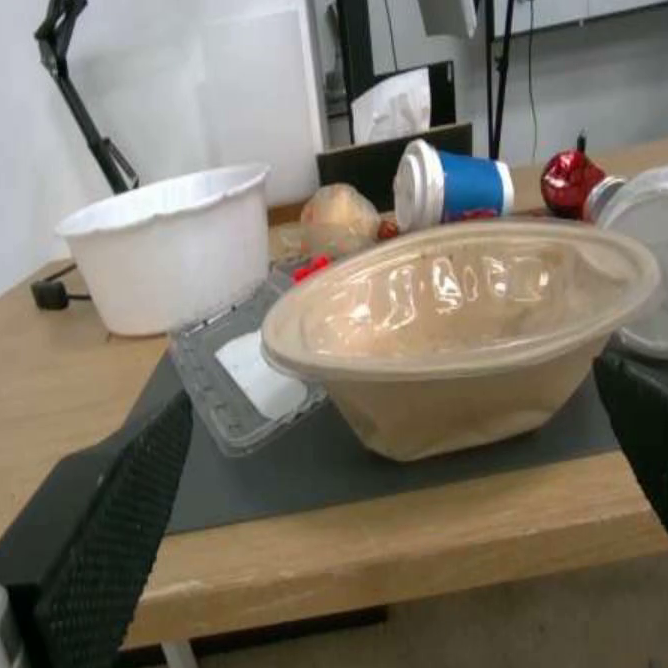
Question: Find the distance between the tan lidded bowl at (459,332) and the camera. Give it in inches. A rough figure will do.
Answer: 13 inches

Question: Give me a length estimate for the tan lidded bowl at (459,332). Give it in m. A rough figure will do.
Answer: 0.18 metres

